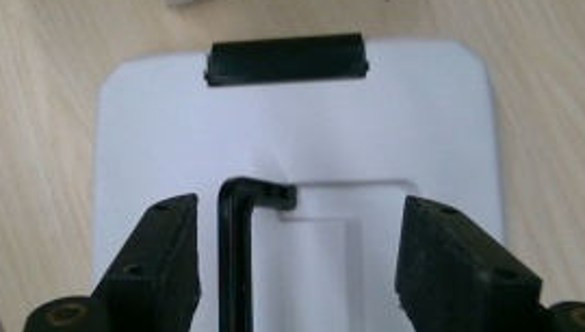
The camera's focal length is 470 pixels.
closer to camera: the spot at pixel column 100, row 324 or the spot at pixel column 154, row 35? The spot at pixel column 100, row 324.
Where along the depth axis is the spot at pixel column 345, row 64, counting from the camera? 20.7 cm.
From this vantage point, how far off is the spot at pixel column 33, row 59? 23.8 cm.
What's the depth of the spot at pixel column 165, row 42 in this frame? 24.0 cm.
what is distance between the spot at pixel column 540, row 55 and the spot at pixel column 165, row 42 18.3 cm.
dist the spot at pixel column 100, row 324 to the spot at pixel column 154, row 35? 20.5 cm.
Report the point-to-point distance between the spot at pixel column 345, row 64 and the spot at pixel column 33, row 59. 16.1 cm.
